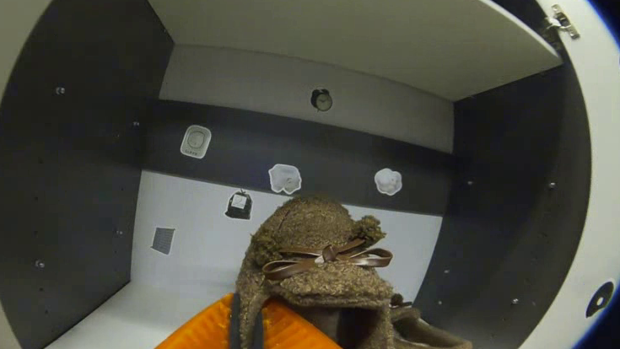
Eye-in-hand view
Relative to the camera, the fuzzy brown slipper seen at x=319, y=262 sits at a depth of 5.4 in.
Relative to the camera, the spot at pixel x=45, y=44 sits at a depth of 3.3 in.
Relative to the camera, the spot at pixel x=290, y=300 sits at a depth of 4.8 in.
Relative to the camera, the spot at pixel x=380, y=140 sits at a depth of 14.9 in.
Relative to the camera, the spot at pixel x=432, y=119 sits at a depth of 15.8 in.
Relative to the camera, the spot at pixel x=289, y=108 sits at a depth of 13.9 in.
